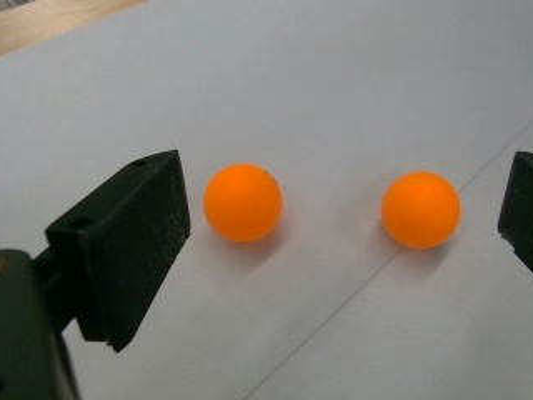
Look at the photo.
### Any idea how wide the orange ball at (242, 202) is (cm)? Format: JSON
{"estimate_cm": 4}

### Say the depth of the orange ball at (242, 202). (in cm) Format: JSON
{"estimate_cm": 17}

